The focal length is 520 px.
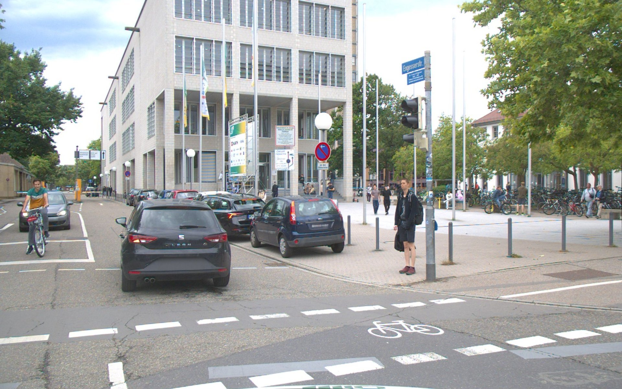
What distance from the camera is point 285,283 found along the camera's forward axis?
30.5ft

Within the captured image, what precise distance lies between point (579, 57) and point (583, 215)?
20274 mm

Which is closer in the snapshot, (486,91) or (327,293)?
(327,293)

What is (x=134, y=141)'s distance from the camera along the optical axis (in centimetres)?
6342

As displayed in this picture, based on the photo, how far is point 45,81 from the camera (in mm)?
60250

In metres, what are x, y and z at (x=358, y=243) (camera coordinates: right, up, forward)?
(1.24, -1.48, 15.48)

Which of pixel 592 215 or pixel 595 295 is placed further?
pixel 592 215

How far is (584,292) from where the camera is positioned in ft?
27.0

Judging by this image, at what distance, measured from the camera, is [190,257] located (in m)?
7.78

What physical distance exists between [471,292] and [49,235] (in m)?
10.2

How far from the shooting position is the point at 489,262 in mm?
10920

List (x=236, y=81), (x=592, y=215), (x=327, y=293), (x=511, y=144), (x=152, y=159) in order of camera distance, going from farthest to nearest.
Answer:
(x=152, y=159) > (x=236, y=81) > (x=592, y=215) > (x=511, y=144) > (x=327, y=293)

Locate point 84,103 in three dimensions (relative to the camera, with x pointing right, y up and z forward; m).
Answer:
(-28.55, 10.36, 64.50)

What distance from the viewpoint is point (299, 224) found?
12.7 meters

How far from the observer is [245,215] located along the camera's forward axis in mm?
16645

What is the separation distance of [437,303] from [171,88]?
125 feet

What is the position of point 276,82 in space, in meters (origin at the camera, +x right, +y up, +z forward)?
(-3.57, 9.40, 47.44)

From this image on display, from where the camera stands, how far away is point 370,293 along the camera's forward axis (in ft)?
27.4

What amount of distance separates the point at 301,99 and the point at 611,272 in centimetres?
3881

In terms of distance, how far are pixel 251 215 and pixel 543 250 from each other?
855 centimetres

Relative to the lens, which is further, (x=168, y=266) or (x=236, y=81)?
(x=236, y=81)

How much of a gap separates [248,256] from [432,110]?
6.44 m

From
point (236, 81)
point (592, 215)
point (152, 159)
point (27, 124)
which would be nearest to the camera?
point (592, 215)
